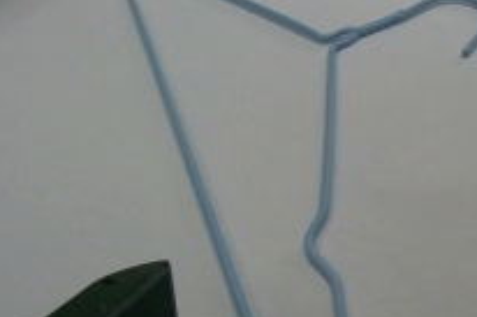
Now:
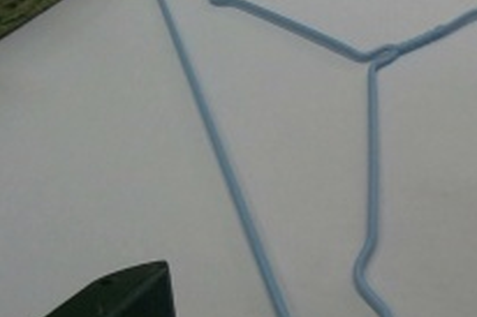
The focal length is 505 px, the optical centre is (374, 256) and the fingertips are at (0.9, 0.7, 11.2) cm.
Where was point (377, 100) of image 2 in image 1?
[335, 80]
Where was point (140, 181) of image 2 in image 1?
[99, 156]
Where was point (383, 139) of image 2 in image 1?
[340, 117]
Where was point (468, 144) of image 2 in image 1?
[423, 123]
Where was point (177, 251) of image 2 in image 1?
[137, 226]
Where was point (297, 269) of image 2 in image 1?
[249, 239]
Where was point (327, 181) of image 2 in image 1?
[283, 156]
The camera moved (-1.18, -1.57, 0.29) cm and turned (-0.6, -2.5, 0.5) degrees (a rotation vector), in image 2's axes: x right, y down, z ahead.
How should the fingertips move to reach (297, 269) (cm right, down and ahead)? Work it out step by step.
In image 1: (249, 239)
Lens distortion: small
Corrected for the turn = (249, 239) rotated by (0.6, 2.5, -0.5) degrees = (272, 235)
Disparity in y = 235 − 269 = -34 px
Pixels from centre = 235 − 256 = -21 px
Depth = (focal length × move down − pixels from centre × move ahead) ÷ disparity = (505 × (-1.57) − (-21) × 0.29) ÷ (-34) = (-792.85 − (-6.09)) ÷ (-34) = -786.76 ÷ (-34) = 23.1 cm
Right of the camera = (x − centre x) × depth ÷ focal length = (297 − 374) × 23.1 ÷ 505 = -3.5 cm
Down from the camera = (y − centre y) × depth ÷ focal length = (269 − 256) × 23.1 ÷ 505 = 0.6 cm
Offset = (right, down, depth) − fingertips = (-3.5, 0.6, 23.1) − (0.9, 0.7, 11.2) = (-4.4, -0.1, 11.9) cm
Between the fingers? no
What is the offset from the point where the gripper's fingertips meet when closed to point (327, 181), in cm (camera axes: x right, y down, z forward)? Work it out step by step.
In image 1: (283, 156)
Lens distortion: small
Corrected for the turn = (283, 156) rotated by (0.6, 2.5, -0.5) degrees = (305, 152)
Disparity in y = 152 − 181 = -29 px
Pixels from centre = 152 − 256 = -104 px
Depth = (focal length × move down − pixels from centre × move ahead) ÷ disparity = (505 × (-1.57) − (-104) × 0.29) ÷ (-29) = (-792.85 − (-30.16)) ÷ (-29) = -762.69 ÷ (-29) = 26.3 cm
Right of the camera = (x − centre x) × depth ÷ focal length = (327 − 374) × 26.3 ÷ 505 = -2.4 cm
Down from the camera = (y − centre y) × depth ÷ focal length = (181 − 256) × 26.3 ÷ 505 = -3.9 cm
Offset = (right, down, depth) − fingertips = (-2.4, -3.9, 26.3) − (0.9, 0.7, 11.2) = (-3.3, -4.6, 15.1) cm
Between the fingers? no
